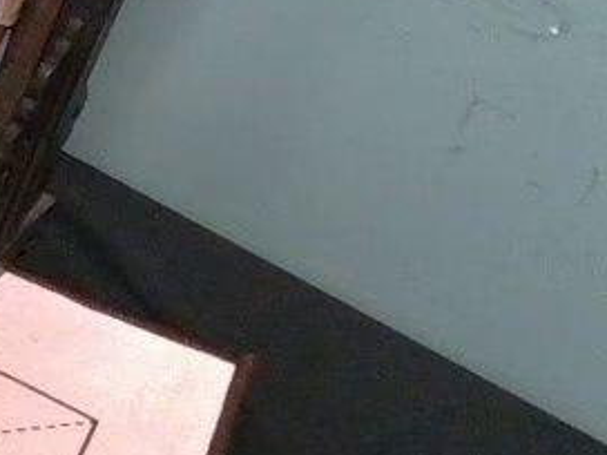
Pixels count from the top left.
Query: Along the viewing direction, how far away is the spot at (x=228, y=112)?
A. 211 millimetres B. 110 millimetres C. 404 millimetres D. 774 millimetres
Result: C. 404 millimetres
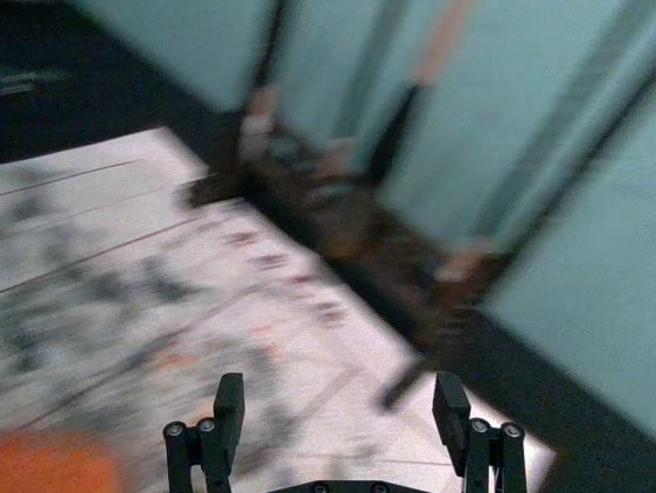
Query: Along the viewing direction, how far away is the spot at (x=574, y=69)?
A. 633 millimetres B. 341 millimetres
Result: B. 341 millimetres
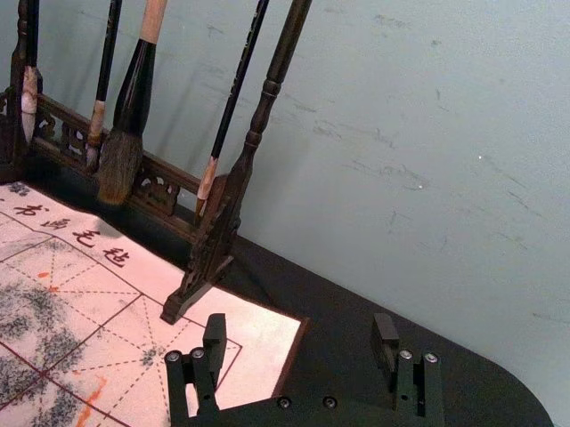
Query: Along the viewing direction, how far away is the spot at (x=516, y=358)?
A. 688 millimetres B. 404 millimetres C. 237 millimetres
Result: B. 404 millimetres
